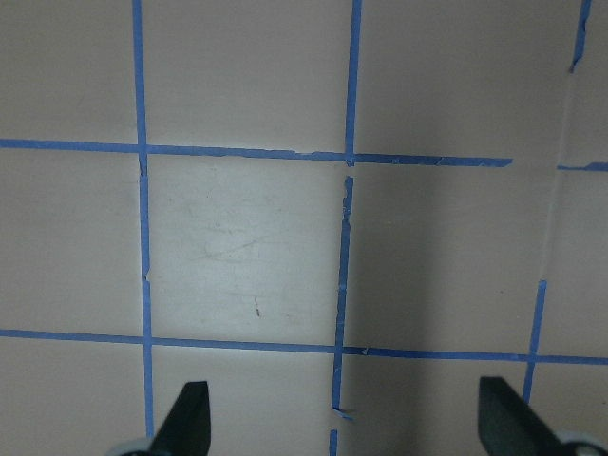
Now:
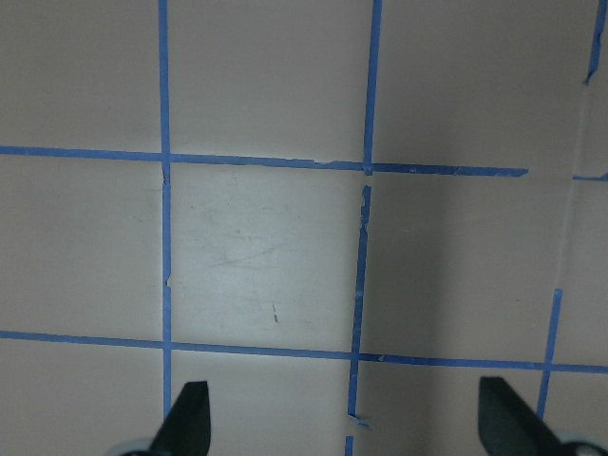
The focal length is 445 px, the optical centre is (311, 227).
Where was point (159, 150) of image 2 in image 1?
[135, 141]
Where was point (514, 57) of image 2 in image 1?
[498, 44]
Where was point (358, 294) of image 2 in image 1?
[341, 286]
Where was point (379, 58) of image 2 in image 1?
[360, 45]
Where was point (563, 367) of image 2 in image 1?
[548, 358]
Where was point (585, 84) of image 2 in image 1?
[570, 72]
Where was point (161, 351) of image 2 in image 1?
[140, 346]
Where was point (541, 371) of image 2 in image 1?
[525, 363]
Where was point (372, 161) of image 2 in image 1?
[354, 151]
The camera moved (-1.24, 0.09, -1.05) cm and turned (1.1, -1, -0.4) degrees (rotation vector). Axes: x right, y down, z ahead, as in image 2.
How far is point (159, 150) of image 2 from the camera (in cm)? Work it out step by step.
In image 1: (135, 141)
Lens distortion: small
With the camera's turn undone = (135, 141) rotated by (-1.1, 1, 0.4) degrees = (145, 149)
Parallax in x = 145 − 159 = -14 px
Pixels from centre = 145 − 311 = -166 px
Depth = (focal length × move right − pixels from centre × move ahead) ÷ parallax = (445 × (-1.24) − (-166) × (-1.05)) ÷ (-14) = (-551.8 − 174.3) ÷ (-14) = -726.1 ÷ (-14) = 51.9 cm
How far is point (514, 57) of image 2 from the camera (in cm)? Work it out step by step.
In image 1: (498, 44)
Lens distortion: small
With the camera's turn undone = (498, 44) rotated by (-1.1, 1, 0.4) degrees = (507, 54)
Parallax in x = 507 − 514 = -7 px, too small to triangulate
Depth by eye ≈ 48.8 cm
